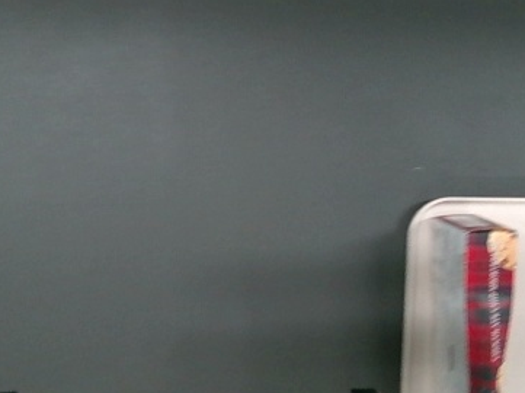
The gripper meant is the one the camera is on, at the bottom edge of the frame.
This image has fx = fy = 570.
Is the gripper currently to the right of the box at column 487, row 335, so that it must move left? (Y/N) N
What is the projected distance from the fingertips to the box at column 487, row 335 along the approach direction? Around 23.9 centimetres forward.
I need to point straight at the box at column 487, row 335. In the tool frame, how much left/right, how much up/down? The gripper should go 20.9 centimetres right and 8.0 centimetres down.
